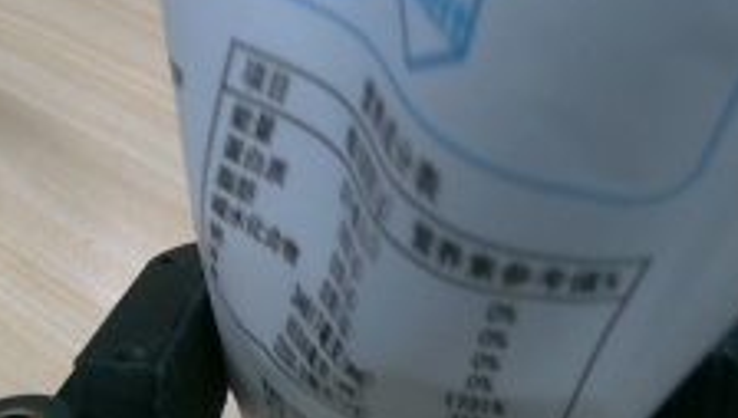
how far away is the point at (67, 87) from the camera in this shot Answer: approx. 23.7 centimetres
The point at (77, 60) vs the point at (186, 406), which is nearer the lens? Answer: the point at (186, 406)
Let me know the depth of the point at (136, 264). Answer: approx. 18.6 centimetres
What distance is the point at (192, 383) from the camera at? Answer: approx. 7.6 centimetres
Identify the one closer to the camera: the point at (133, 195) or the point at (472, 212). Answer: the point at (472, 212)
